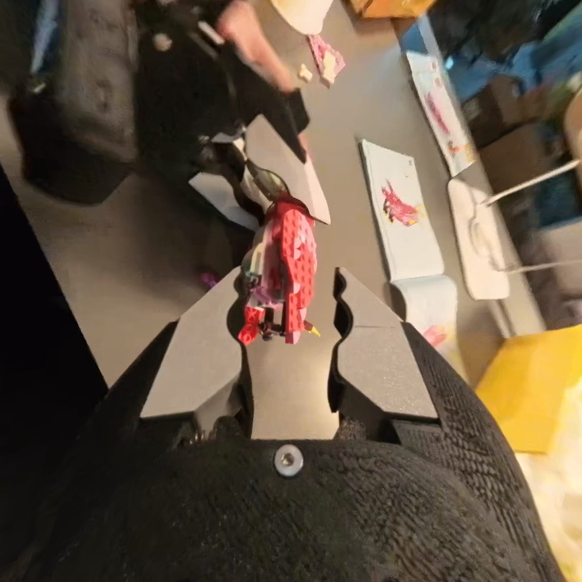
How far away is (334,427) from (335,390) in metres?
0.194

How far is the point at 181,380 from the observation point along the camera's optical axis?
0.233 ft

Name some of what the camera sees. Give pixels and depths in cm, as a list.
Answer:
- grey bench (132, 252): 17.6 cm
- yellow box (535, 387): 31.7 cm
- creature (292, 261): 16.4 cm
- open booklet (406, 220): 35.6 cm

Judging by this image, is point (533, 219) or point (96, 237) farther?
point (533, 219)

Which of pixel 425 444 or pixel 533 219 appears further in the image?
pixel 533 219

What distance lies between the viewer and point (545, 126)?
2.655 m

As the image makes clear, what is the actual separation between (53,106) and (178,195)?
0.136 metres

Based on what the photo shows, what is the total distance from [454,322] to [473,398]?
1.203ft

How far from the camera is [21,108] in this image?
0.067 meters

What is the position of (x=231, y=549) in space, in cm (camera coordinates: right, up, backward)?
(-1.0, -4.2, -4.0)

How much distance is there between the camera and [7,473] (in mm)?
196

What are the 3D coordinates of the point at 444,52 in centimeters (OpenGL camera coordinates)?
(160.6, 249.1, -254.8)

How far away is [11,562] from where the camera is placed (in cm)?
20.9

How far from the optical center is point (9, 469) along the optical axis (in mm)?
197

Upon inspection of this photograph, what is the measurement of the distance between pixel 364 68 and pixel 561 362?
508 millimetres

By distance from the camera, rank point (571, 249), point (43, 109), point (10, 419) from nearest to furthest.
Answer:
1. point (43, 109)
2. point (10, 419)
3. point (571, 249)

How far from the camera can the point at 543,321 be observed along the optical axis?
2503 mm

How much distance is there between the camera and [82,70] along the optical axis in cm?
7.7
